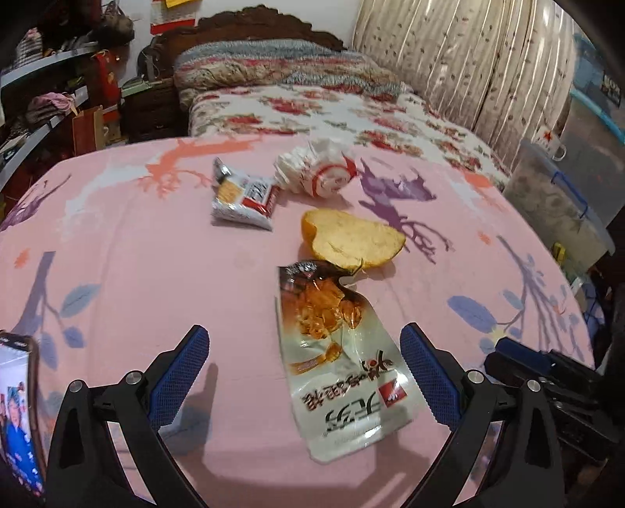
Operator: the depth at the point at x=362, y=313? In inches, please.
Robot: around 5.9 inches
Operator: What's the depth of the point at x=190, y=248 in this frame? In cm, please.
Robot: around 18.5 centimetres
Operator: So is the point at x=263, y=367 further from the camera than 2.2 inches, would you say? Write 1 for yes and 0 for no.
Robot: 1
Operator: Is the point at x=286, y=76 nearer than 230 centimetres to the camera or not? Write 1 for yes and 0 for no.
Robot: 1
